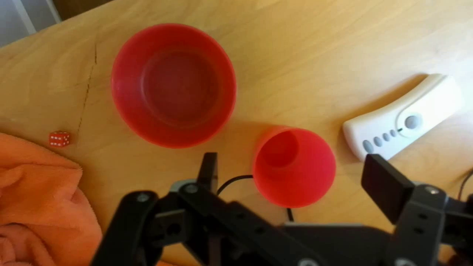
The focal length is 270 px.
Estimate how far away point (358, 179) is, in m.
0.342
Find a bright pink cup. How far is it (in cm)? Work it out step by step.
Position in the image: (295, 168)
Edge pixels: (290, 208), (298, 128)
Apparent span = √((298 − 290)² + (208 − 128)²) = 80 px
Physical span ≈ 9.3 cm
Depth = focal length × physical span ÷ apparent span = 270 × 9.3 ÷ 80 = 31.4 cm
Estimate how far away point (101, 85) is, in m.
0.308
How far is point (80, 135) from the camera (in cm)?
31.9
